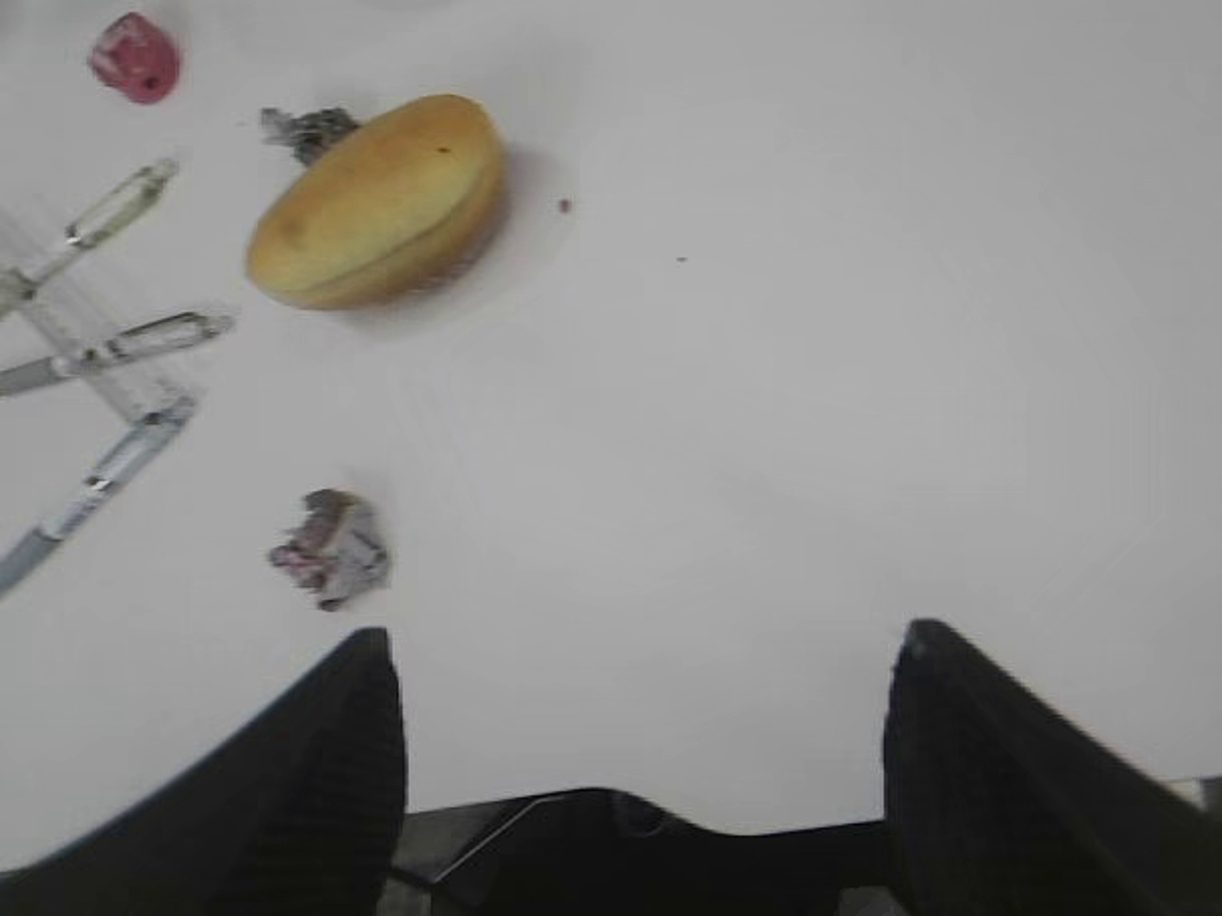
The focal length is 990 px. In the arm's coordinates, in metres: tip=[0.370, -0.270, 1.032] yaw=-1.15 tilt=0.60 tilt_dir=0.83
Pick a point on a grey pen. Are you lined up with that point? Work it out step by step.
Grey pen: at (154, 431)
Where the gripper would land, going straight down: (807, 592)
Gap right in the picture ~ -0.293 m
Gap up in the picture ~ 0.073 m
Picture right, in the arm's axes = (cos(yaw), sin(yaw)) = (cos(-1.15), sin(-1.15)) = (0.408, -0.913)
Picture up, in the arm's axes = (-sin(yaw), cos(yaw)) = (0.913, 0.408)
Move = gap right * picture right + gap up * picture up = -0.293 * (0.408, -0.913) + 0.073 * (0.913, 0.408) = (-0.053, 0.297) m
New position = tip + move = (0.370, -0.270) + (-0.053, 0.297) = (0.317, 0.027) m
Length of the move = sqrt((-0.053)**2 + 0.297**2) = 0.302 m
Lined up (within 0.02 m)? 0.302 >= 0.02, so no
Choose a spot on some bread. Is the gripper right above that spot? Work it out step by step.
Bread: at (399, 202)
Where the gripper would land, going straight down: (807, 592)
Gap right in the picture ~ -0.147 m
Gap up in the picture ~ 0.149 m
Picture right, in the arm's axes = (cos(yaw), sin(yaw)) = (cos(-1.15), sin(-1.15)) = (0.408, -0.913)
Picture up, in the arm's axes = (-sin(yaw), cos(yaw)) = (0.913, 0.408)
Move = gap right * picture right + gap up * picture up = -0.147 * (0.408, -0.913) + 0.149 * (0.913, 0.408) = (0.076, 0.195) m
New position = tip + move = (0.370, -0.270) + (0.076, 0.195) = (0.446, -0.075) m
Length of the move = sqrt(0.076**2 + 0.195**2) = 0.209 m
Lined up (within 0.02 m)? 0.209 >= 0.02, so no
